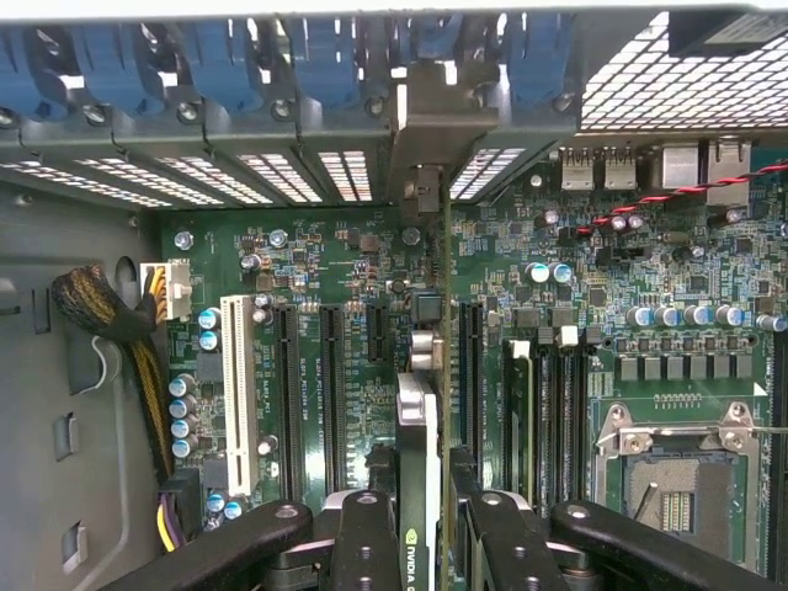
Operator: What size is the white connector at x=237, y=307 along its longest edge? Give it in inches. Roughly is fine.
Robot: It's about 3 inches long.
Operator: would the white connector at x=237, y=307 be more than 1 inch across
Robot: no
